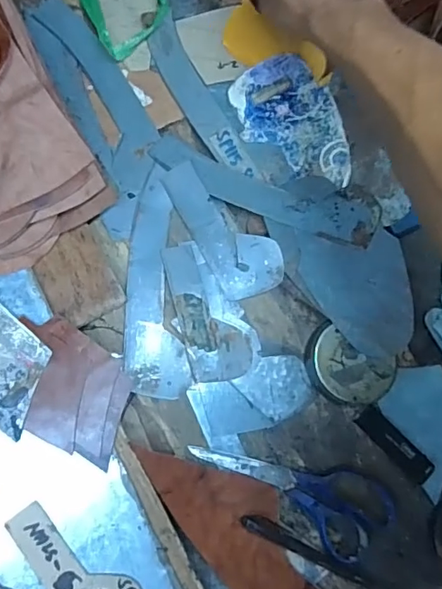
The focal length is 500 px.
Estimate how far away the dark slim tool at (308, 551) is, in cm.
41.9
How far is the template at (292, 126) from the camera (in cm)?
48.5
